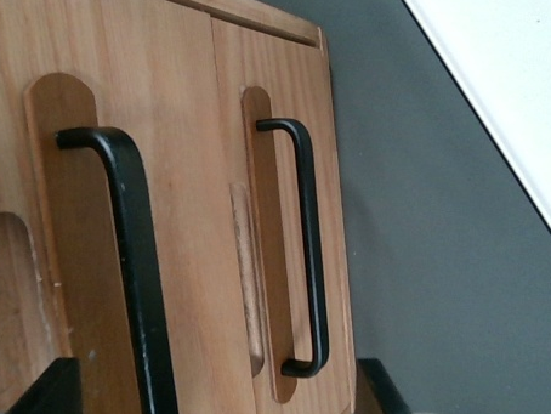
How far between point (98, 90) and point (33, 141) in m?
0.039

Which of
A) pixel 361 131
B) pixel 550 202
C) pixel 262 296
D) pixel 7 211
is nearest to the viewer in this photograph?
pixel 7 211

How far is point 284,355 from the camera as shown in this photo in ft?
1.038

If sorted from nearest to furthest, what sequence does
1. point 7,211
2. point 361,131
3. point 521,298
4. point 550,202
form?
point 7,211, point 550,202, point 521,298, point 361,131

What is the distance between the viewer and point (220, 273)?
0.257 m

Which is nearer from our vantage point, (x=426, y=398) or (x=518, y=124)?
(x=518, y=124)

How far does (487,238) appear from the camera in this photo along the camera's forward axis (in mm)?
367

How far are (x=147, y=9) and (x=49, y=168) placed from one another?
3.76 inches

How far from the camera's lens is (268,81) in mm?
314

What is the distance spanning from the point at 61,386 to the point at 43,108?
9.7 cm

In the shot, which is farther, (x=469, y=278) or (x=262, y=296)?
(x=469, y=278)

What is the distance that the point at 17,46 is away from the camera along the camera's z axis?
0.514ft

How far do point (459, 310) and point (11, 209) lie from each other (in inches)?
13.52

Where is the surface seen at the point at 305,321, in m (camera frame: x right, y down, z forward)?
(0.021, 0.082, 0.337)

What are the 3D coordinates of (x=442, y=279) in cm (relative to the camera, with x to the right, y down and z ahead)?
(13.5, 5.9, 38.9)

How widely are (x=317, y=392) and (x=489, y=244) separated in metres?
0.174

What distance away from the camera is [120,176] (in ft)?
0.512

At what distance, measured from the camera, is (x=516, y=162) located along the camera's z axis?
34.7 cm

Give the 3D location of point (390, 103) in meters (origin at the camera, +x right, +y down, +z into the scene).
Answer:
(0.092, -0.084, 0.386)

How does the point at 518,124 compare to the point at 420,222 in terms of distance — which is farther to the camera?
the point at 420,222

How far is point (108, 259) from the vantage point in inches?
7.15

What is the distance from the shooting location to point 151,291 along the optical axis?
162 mm

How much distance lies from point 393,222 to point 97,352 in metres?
0.285
